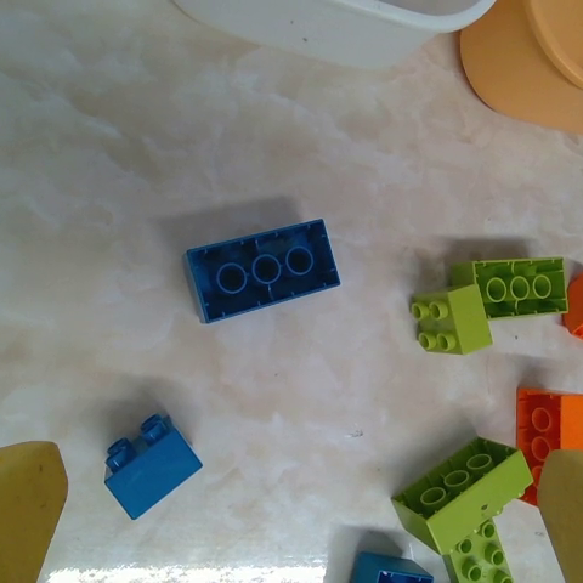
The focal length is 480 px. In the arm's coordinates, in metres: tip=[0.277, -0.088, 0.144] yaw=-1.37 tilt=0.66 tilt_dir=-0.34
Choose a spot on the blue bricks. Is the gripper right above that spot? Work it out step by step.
Blue bricks: pixel (262, 269)
Where the gripper would land: (193, 397)
Gap right in the image ≈ 0.026 m
Gap up in the image ≈ 0.058 m
Image right, in the arm's axes = (cos(yaw), sin(yaw)) = (cos(-1.37), sin(-1.37)) = (0.199, -0.980)
Image up, in the arm's axes = (-sin(yaw), cos(yaw)) = (0.980, 0.199)
Move = gap right · image right + gap up · image up = 0.026 · (0.199, -0.980) + 0.058 · (0.980, 0.199) = (0.062, -0.014) m
New position = tip + move = (0.277, -0.088) + (0.062, -0.014) = (0.339, -0.102) m
Length of the move = √(0.062² + (-0.014)²) = 0.064 m
Lined up (within 0.02 m)? 0.064 ≥ 0.02, so no
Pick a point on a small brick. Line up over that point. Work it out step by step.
Small brick: pixel (152, 464)
Where the gripper would land: (193, 397)
Gap right in the image ≈ -0.019 m
Gap up in the image ≈ -0.021 m
Image right, in the arm's axes = (cos(yaw), sin(yaw)) = (cos(-1.37), sin(-1.37)) = (0.199, -0.980)
Image up, in the arm's axes = (-sin(yaw), cos(yaw)) = (0.980, 0.199)
Move = gap right · image right + gap up · image up = -0.019 · (0.199, -0.980) + (-0.021) · (0.980, 0.199) = (-0.024, 0.014) m
New position = tip + move = (0.277, -0.088) + (-0.024, 0.014) = (0.253, -0.074) m
Length of the move = √((-0.024)² + 0.014²) = 0.028 m
Lined up before the move (within 0.02 m)? 0.028 ≥ 0.02, so no
